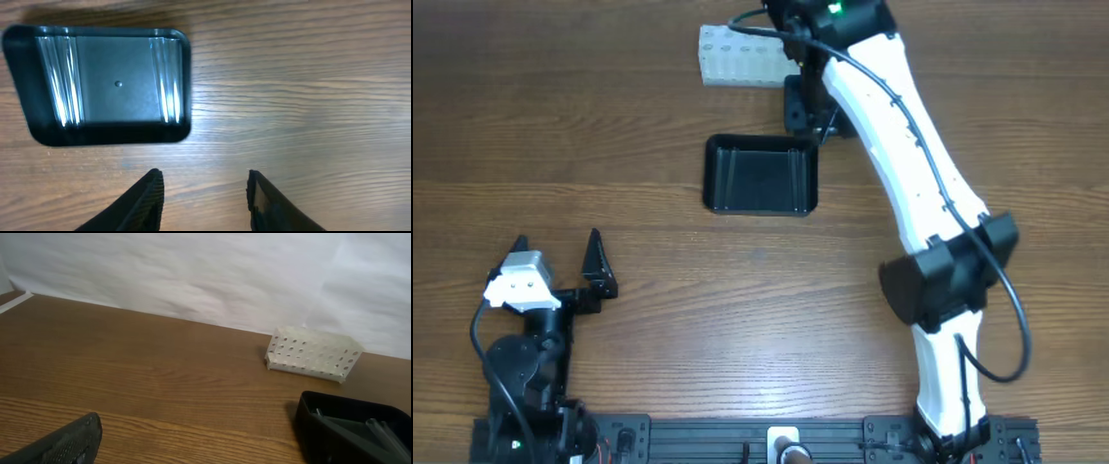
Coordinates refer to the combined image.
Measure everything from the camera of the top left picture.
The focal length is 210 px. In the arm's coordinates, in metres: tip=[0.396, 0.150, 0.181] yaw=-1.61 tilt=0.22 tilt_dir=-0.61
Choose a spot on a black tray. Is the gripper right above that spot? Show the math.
Black tray: at (115, 83)
Spot straight below the gripper: (190, 100)
Error right in the image ≈ -0.094 m
Error up in the image ≈ 0.017 m
Image right, in the arm's axes = (cos(yaw), sin(yaw)) = (cos(-1.61), sin(-1.61)) = (-0.039, -0.999)
Image up, in the arm's axes = (-sin(yaw), cos(yaw)) = (0.999, -0.039)
Move = error right × image right + error up × image up = -0.094 × (-0.039, -0.999) + 0.017 × (0.999, -0.039) = (0.021, 0.093) m
New position = tip + move = (0.396, 0.150) + (0.021, 0.093) = (0.417, 0.243) m
Distance to move = √(0.021² + 0.093²) = 0.095 m
Lined up (within 0.02 m)? 0.095 ≥ 0.02, so no
